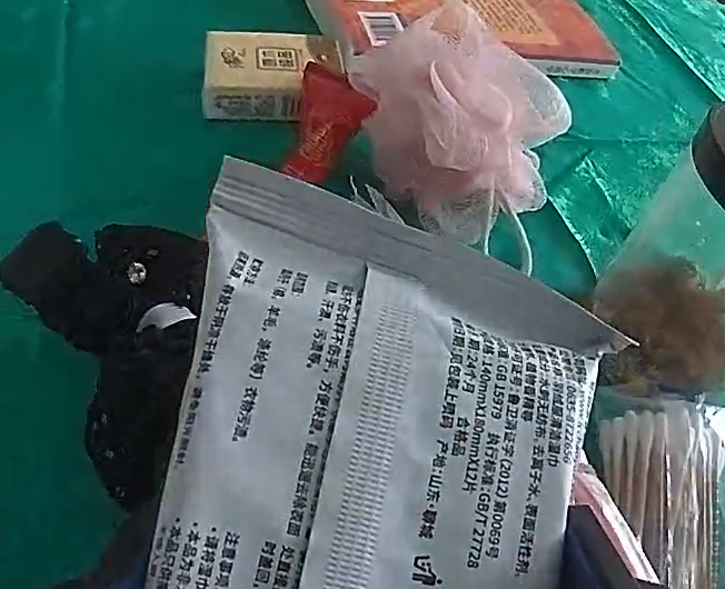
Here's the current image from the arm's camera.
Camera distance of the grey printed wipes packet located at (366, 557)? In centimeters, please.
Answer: 9.9 cm
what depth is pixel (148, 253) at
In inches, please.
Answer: 9.8 in
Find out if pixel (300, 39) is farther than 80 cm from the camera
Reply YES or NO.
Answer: NO
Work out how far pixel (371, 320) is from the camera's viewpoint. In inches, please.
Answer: 4.6 in
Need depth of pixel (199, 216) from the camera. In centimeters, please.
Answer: 30.9 cm
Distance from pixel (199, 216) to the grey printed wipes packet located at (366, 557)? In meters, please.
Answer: 0.236 m
